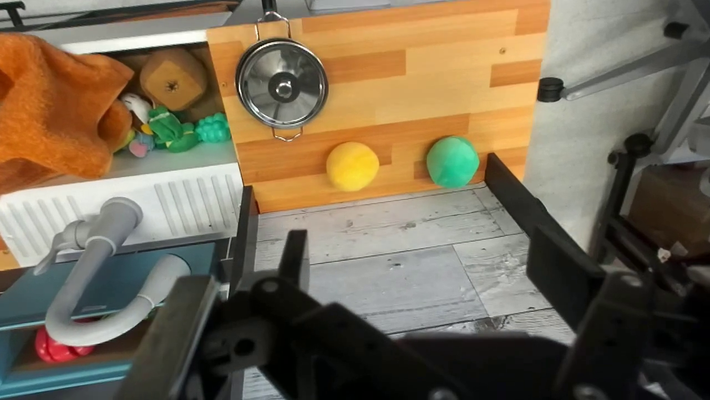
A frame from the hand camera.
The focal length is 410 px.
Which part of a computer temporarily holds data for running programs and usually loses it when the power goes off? RAM
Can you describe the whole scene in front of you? I'm looking down at what seems to be a small kitchen setup, with a wooden countertop holding a lidded metal pot, a yellow ball and a green ball. To the left are a sink basin with an orange cloth and some small toys in it, a grey faucet and a blue-green unit with something red inside. My black gripper is at the bottom, above a floor that looks like grey wooden planks.
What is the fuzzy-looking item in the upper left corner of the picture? An orange cloth, like a towel
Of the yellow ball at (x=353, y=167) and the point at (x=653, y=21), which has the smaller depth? yellow ball at (x=353, y=167)
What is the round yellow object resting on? The wooden countertop
